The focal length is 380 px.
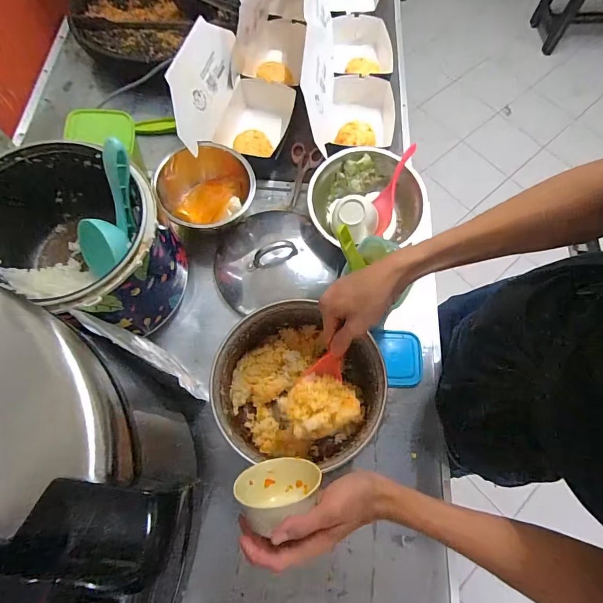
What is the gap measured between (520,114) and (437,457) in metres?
2.164

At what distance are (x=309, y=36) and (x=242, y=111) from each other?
18.8 cm

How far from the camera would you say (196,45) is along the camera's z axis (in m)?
0.676

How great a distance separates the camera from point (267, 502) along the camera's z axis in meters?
0.422

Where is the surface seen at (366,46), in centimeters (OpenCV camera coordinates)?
(15.6, -59.8, 90.4)

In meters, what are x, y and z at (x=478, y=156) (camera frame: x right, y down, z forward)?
(0.913, -0.738, 1.922)

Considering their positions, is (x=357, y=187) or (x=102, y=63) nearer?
(x=357, y=187)

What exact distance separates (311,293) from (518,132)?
1.904 m

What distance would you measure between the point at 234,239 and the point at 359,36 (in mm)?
591

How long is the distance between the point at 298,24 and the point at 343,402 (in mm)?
855

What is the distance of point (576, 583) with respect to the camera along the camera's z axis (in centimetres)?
30.9

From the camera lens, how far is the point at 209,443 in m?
0.621

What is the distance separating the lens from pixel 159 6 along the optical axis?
3.036ft

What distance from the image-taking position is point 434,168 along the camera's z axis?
1.898 m

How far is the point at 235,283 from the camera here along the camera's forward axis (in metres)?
0.735

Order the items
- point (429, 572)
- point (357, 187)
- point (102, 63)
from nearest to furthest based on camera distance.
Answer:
1. point (429, 572)
2. point (357, 187)
3. point (102, 63)

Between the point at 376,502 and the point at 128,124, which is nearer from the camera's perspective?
the point at 376,502

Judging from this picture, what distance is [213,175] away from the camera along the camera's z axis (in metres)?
0.769

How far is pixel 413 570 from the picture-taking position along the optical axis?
20.58 inches

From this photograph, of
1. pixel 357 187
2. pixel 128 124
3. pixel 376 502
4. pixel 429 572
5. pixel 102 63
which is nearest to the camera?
pixel 376 502

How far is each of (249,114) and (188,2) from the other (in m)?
0.295

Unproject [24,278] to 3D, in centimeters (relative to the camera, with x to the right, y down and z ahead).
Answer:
(-39.6, -3.2, 56.7)
